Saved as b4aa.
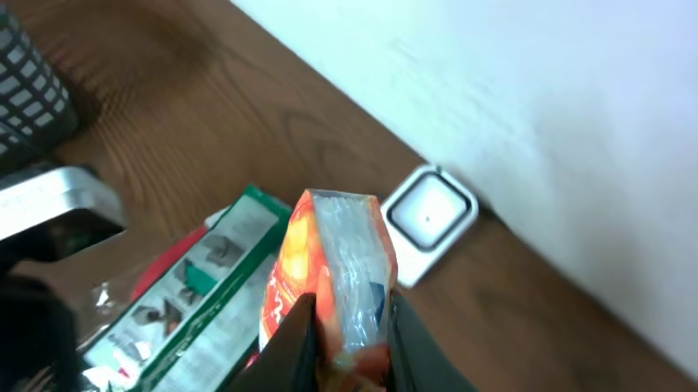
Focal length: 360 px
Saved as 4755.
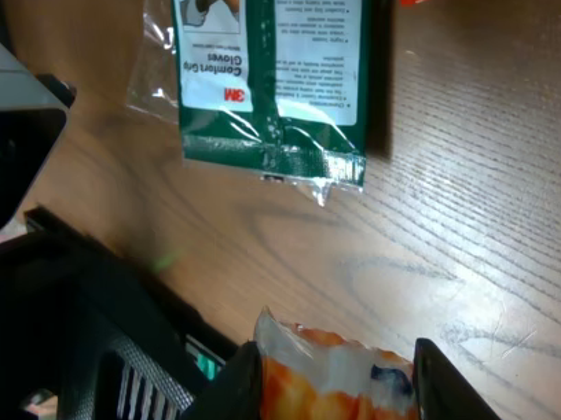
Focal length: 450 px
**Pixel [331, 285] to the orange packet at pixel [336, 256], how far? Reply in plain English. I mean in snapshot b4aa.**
My estimate is 0.8cm.

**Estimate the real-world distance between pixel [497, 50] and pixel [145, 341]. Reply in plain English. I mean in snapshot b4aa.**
Around 46.9cm.

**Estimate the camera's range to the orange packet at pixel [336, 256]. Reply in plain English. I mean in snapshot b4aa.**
Depth: 9.0cm.

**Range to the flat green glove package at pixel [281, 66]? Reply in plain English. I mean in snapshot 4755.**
The flat green glove package at pixel [281, 66] sits about 26.6cm away.

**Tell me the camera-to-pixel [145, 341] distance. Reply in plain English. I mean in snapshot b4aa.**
Close to 37.2cm.

